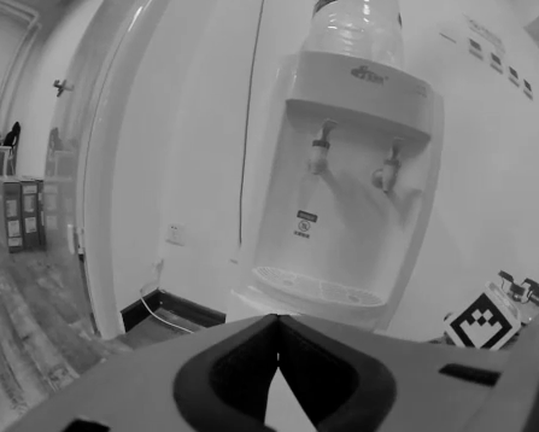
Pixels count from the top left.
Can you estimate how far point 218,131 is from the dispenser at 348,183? They're about 47.5 centimetres apart.
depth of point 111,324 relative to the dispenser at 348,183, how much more Roughly 16.4 centimetres.
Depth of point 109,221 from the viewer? Somewhere near 43.7 centimetres.
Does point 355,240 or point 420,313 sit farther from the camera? The more distant is point 420,313.
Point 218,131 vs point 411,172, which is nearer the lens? Point 411,172 is the nearer one.
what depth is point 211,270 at It's 63.3 centimetres away.
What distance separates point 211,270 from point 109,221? It comes to 37.8 centimetres.
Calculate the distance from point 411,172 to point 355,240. roughly 15.0 centimetres
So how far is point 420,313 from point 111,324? Approximately 111.6 centimetres.
